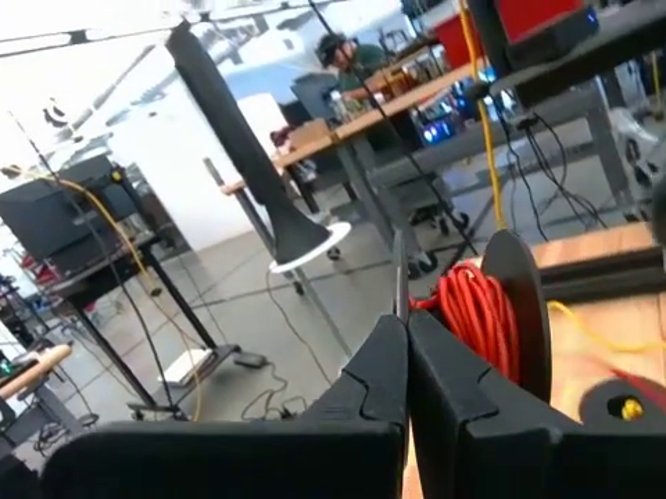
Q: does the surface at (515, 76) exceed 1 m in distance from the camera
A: no
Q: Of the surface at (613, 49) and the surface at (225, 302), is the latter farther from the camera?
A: yes
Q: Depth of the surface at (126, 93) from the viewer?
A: ~5.48 m
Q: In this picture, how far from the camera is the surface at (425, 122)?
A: ~2.60 m
